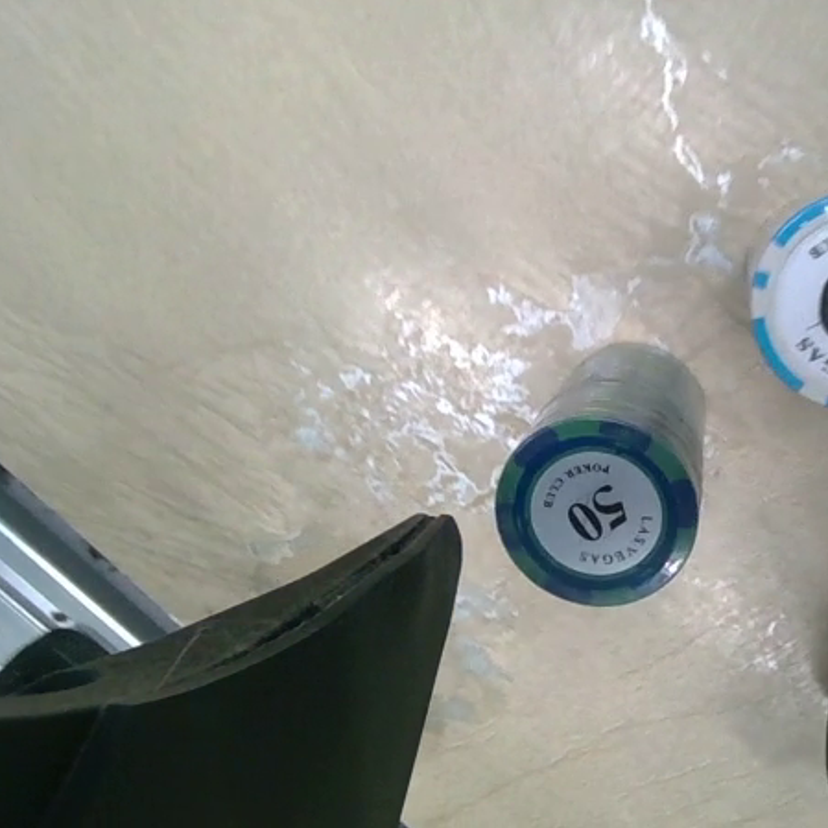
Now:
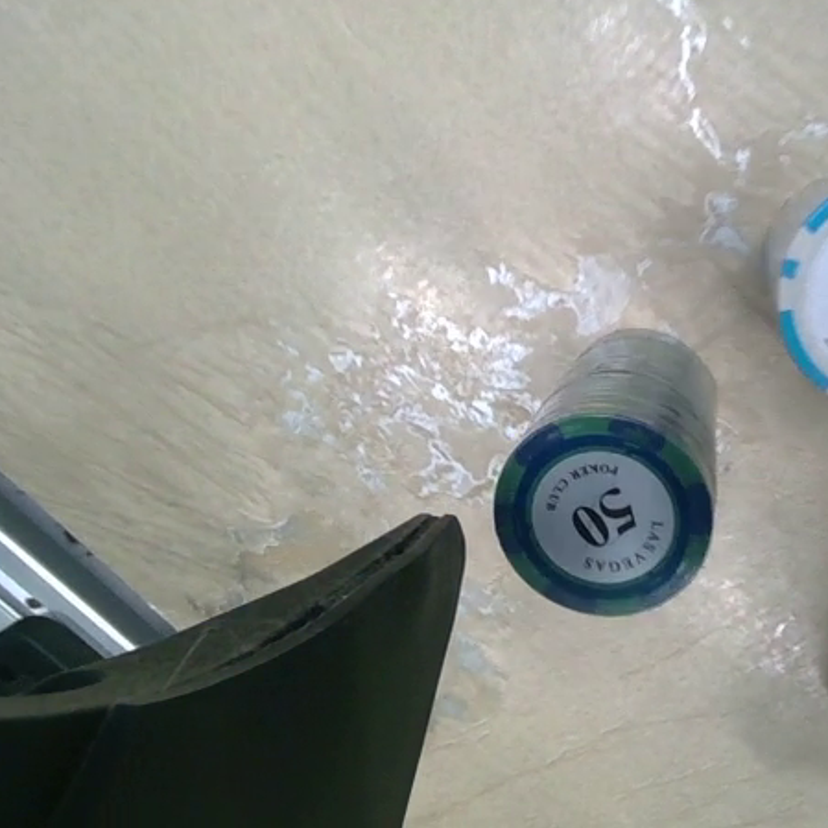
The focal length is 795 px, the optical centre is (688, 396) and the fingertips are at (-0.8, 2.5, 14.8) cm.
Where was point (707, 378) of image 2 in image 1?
[695, 388]
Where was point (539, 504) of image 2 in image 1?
[537, 502]
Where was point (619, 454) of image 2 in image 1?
[610, 453]
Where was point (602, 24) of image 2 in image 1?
[590, 61]
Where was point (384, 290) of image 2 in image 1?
[391, 311]
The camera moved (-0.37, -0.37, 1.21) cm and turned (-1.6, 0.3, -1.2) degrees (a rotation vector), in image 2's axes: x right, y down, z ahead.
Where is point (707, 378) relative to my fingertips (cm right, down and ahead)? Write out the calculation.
Match in image 1: (695, 388)
Lens distortion: small
Without the rotation = (695, 388) rotated by (1.6, -0.3, 1.2) degrees = (691, 366)
Parallax in x = 691 - 707 = -16 px
Pixels from centre = 691 - 688 = 3 px
Depth = (focal length * move right - pixels from centre * move ahead) / parallax = (795 * (-0.37) - 3 * 1.21) / (-16) = (-294.15 - 3.63) / (-16) = -297.78 / (-16) = 18.6 cm
Right of the camera = (x - centre x) * depth / focal length = (707 - 688) * 18.6 / 795 = 0.4 cm
Down from the camera = (y - centre y) * depth / focal length = (378 - 396) * 18.6 / 795 = -0.4 cm
Offset = (right, down, depth) - fingertips = (0.4, -0.4, 18.6) - (-0.8, 2.5, 14.8) = (1.2, -2.9, 3.8) cm
If I closed now, would that point be between the fingertips? no
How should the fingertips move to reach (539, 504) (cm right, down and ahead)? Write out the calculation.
Match in image 1: (537, 502)
Lens distortion: small
Without the rotation = (537, 502) rotated by (1.6, -0.3, 1.2) degrees = (531, 476)
Parallax in y = 476 - 504 = -28 px
Pixels from centre = 476 - 396 = 80 px
Depth = (focal length * move down - pixels from centre * move ahead) / parallax = (795 * (-0.37) - 80 * 1.21) / (-28) = (-294.15 - 96.8) / (-28) = -390.95 / (-28) = 14.0 cm
Right of the camera = (x - centre x) * depth / focal length = (539 - 688) * 14.0 / 795 = -2.6 cm
Down from the camera = (y - centre y) * depth / focal length = (504 - 396) * 14.0 / 795 = 1.9 cm
Offset = (right, down, depth) - fingertips = (-2.6, 1.9, 14.0) - (-0.8, 2.5, 14.8) = (-1.8, -0.6, -0.8) cm
If I closed now, would that point be between the fingertips? yes
